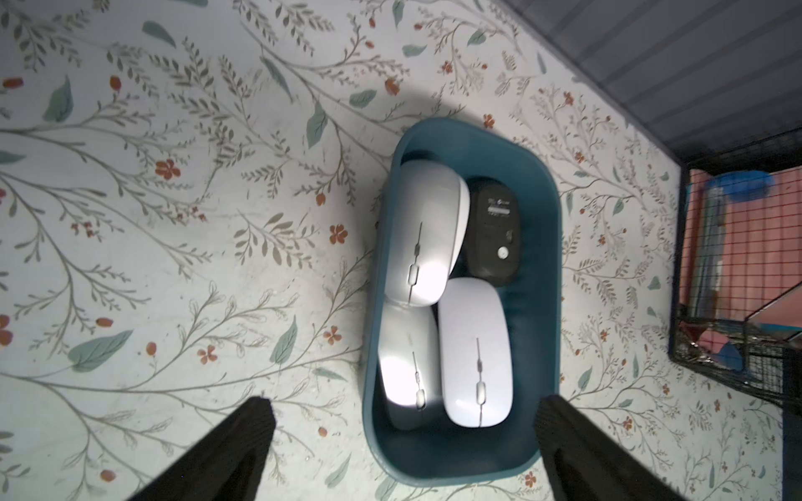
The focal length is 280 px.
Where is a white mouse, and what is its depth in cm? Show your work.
Pixel: (474, 338)
Edge pixels: (441, 354), (510, 349)
Apparent size = sqrt((510 - 441)^2 + (354 - 349)^2) = 69 px
Real size ≈ 5.7 cm
Depth = focal length * real size / apparent size = 280 * 5.7 / 69 = 23.1 cm
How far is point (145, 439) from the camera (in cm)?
18.2
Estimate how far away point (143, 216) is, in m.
0.194
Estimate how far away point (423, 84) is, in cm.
29.1
